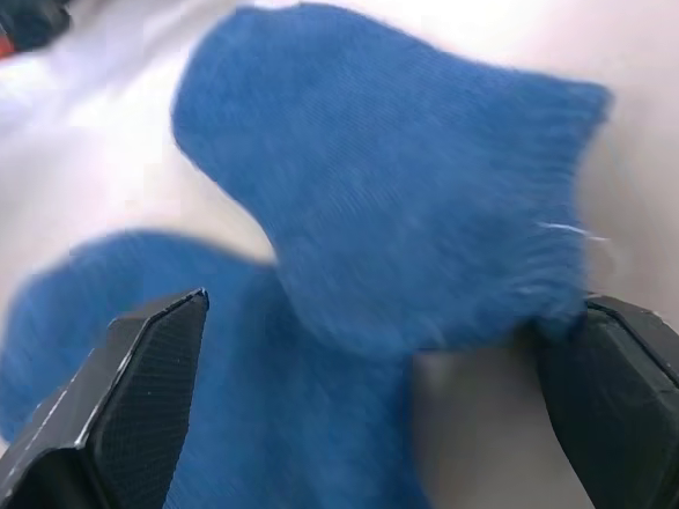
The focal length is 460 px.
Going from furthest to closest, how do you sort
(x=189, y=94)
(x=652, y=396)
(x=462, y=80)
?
(x=189, y=94) → (x=462, y=80) → (x=652, y=396)

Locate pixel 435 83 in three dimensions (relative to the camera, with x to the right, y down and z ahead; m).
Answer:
(0.025, -0.044, 0.118)

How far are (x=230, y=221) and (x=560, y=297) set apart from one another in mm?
98

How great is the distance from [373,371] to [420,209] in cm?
3.5

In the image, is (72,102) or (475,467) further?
(72,102)

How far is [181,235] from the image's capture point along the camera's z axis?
0.484 ft

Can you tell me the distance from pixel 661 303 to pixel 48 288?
0.152m

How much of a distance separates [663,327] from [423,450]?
47 mm

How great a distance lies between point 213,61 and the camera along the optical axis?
0.147 meters

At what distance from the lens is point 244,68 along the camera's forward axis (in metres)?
0.142

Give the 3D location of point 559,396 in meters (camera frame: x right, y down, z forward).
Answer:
(0.038, 0.024, 0.079)

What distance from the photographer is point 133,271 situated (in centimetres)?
12.7

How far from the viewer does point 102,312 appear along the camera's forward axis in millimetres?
121

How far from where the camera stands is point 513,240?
0.273ft

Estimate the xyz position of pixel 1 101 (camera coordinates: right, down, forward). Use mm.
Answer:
(-193, -88, 250)

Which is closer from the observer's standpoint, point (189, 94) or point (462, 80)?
point (462, 80)

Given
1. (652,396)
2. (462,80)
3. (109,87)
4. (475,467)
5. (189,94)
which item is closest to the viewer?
(652,396)

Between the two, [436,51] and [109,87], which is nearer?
[436,51]

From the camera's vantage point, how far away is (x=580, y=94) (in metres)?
0.104

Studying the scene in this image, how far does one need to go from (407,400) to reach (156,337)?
0.154ft

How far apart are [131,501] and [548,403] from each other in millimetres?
70

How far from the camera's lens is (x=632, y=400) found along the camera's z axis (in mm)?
66

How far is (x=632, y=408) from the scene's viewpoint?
0.066 m
